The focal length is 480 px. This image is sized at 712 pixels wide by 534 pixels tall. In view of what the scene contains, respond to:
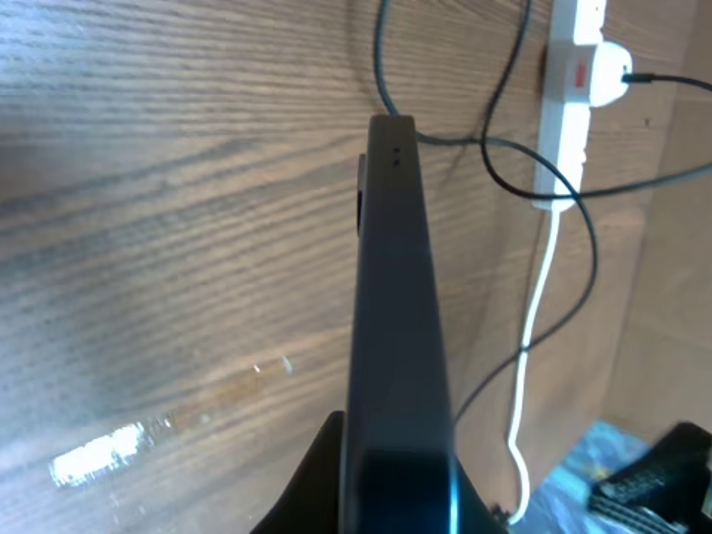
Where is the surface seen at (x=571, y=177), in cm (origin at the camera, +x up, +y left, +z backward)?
(8.7, -21.0, -46.3)

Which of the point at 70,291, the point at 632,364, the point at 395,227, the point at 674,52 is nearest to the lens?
the point at 395,227

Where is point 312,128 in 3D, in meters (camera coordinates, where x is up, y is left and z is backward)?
(0.076, 0.024, -0.266)

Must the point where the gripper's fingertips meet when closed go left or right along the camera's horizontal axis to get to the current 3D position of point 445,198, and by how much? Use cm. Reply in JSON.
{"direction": "right", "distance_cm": 6.7}

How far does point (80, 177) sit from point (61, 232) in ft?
0.076

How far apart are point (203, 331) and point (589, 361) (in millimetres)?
680

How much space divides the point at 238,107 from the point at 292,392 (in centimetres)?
17.4

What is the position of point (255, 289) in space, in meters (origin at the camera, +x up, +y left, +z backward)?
(-0.013, 0.055, -0.267)

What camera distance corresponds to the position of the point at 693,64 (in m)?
0.697

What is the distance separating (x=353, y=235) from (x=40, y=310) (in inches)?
6.84

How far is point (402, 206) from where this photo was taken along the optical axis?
0.309 ft

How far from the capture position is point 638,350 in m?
0.834

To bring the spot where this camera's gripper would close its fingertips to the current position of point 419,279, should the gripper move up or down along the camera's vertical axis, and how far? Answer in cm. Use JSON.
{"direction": "up", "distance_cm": 3.2}

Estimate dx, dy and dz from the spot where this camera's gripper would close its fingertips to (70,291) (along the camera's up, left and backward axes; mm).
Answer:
(24, 120, -107)

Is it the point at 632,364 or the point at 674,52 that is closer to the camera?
the point at 674,52

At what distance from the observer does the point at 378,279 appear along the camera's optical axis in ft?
0.254

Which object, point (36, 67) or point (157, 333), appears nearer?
point (36, 67)

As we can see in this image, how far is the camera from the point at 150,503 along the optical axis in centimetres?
25.6

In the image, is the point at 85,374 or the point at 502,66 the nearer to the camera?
the point at 85,374

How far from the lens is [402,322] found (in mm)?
70

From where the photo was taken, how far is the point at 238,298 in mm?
261

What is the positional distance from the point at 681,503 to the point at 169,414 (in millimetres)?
270

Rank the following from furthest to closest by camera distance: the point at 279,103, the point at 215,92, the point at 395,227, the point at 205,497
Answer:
the point at 205,497, the point at 279,103, the point at 215,92, the point at 395,227

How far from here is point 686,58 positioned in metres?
0.699

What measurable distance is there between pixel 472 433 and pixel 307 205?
35.5 centimetres

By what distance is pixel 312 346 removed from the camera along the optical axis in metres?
0.310

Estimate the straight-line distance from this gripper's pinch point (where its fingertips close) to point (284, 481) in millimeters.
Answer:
259
